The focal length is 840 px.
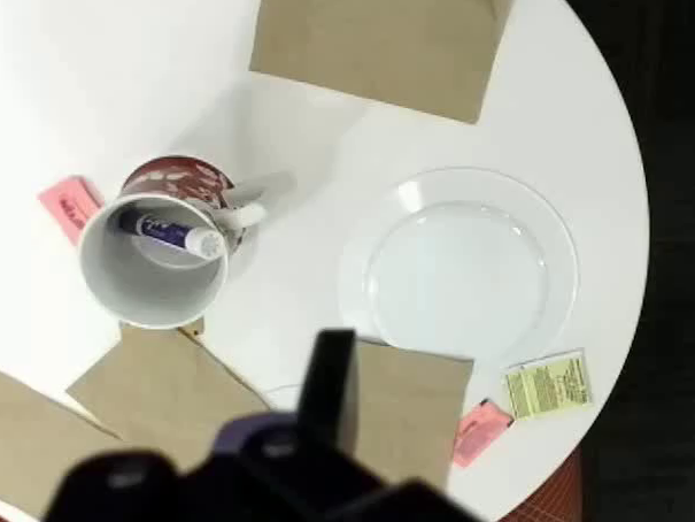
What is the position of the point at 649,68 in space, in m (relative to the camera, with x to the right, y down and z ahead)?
(0.519, -0.331, 1.409)

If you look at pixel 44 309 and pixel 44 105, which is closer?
pixel 44 105

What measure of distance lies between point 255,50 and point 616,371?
0.396 m

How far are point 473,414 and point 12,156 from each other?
41.1 centimetres

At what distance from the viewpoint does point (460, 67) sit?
1.972 ft

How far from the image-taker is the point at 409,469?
0.733 m

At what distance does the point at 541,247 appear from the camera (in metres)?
0.655

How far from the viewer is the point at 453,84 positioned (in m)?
0.604

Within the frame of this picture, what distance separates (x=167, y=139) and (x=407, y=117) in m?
0.172

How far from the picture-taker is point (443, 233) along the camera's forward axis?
646 mm

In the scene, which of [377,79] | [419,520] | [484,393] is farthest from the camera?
[484,393]

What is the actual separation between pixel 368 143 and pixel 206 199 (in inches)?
4.95

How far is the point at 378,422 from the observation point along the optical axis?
0.714 metres

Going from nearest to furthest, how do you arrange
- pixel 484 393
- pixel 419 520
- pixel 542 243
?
pixel 419 520
pixel 542 243
pixel 484 393

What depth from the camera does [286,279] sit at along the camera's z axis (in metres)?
0.660

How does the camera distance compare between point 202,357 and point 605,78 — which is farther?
point 202,357

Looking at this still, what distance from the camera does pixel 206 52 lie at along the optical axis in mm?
590

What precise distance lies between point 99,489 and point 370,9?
1.688 feet

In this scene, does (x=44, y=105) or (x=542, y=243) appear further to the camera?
(x=542, y=243)

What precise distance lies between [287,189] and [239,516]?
526mm

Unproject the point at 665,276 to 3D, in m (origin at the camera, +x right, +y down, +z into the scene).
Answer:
(0.606, 0.030, 1.555)

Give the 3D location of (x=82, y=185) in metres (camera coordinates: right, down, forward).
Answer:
(-0.189, -0.054, 0.628)

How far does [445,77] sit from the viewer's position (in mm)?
602
